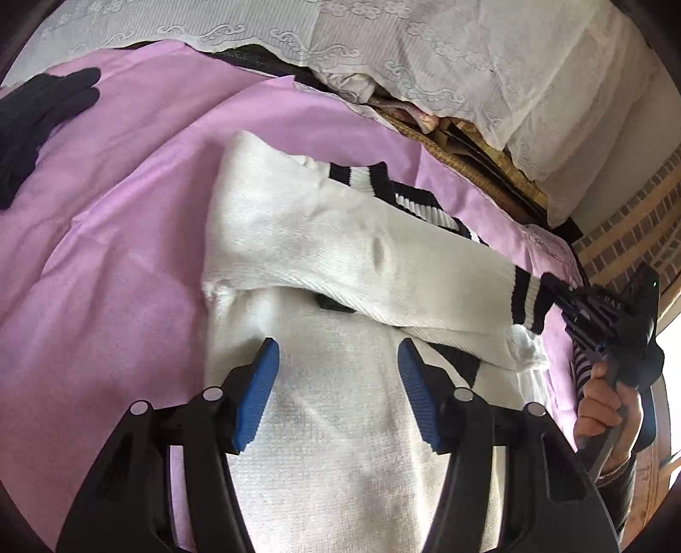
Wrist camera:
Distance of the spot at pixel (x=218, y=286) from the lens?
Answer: 122 millimetres
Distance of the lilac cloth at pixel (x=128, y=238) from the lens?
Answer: 112 millimetres
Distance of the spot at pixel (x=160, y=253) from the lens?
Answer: 121 millimetres
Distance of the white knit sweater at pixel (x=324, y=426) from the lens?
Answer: 111 millimetres
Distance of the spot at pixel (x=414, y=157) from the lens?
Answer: 333 millimetres
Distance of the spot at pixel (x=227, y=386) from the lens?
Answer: 80 millimetres
